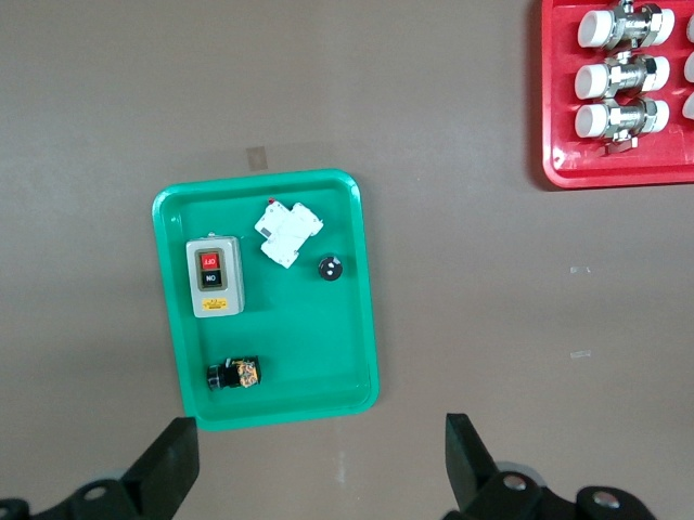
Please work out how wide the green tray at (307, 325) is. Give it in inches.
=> 10.3 in.
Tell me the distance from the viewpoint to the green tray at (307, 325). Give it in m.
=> 0.585 m.
